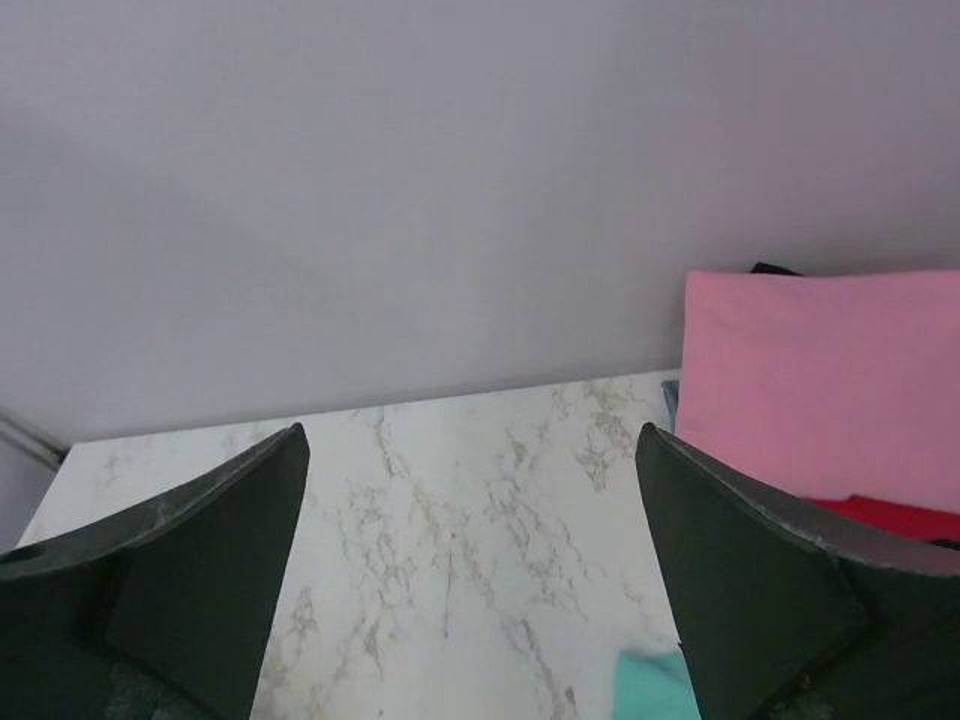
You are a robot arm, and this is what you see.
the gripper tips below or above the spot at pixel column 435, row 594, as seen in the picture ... above
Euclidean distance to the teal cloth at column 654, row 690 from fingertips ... 0.399 m
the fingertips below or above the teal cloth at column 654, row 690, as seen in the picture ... above
